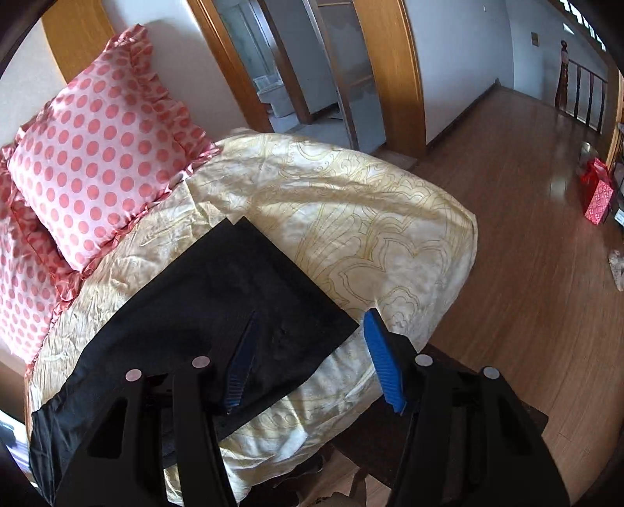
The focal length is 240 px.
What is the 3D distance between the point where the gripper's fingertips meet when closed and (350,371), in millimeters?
46

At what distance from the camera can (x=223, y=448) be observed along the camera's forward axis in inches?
4.71

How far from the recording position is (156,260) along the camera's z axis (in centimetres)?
27.0

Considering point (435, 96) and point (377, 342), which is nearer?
point (377, 342)

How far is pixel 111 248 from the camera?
14.39 inches

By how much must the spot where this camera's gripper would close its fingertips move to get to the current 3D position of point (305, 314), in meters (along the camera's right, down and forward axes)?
(-0.005, 0.005, 0.033)

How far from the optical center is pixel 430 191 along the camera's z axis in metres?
0.19

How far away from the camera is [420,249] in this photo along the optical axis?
0.564ft

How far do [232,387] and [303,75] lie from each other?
2514mm

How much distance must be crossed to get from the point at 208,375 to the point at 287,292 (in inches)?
4.45

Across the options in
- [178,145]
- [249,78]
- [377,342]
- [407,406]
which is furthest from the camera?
[249,78]

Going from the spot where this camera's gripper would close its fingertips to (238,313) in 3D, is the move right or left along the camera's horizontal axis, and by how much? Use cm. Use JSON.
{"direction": "left", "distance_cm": 5.7}

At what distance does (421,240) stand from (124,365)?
1.000ft

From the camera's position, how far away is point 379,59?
3.155ft

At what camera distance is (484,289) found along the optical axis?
2.622 feet

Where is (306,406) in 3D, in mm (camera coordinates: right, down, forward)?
(-3, 97, 132)

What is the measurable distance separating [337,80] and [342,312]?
127.1 cm

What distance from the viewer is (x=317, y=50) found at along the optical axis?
5.717 ft

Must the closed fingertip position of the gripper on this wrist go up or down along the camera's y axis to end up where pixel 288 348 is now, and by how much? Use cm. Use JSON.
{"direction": "down", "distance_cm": 2.5}

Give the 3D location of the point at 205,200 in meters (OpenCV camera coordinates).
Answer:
(-0.150, -0.076, 0.311)

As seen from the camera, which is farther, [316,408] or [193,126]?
[193,126]

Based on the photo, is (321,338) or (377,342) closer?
(377,342)

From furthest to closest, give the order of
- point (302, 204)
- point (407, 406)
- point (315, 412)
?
1. point (302, 204)
2. point (315, 412)
3. point (407, 406)

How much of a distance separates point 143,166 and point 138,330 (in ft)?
1.04

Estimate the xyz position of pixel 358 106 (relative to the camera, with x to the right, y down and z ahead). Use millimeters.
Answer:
(269, -854, 1193)

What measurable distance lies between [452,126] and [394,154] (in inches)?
25.32

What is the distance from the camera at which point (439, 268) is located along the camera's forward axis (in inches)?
6.36
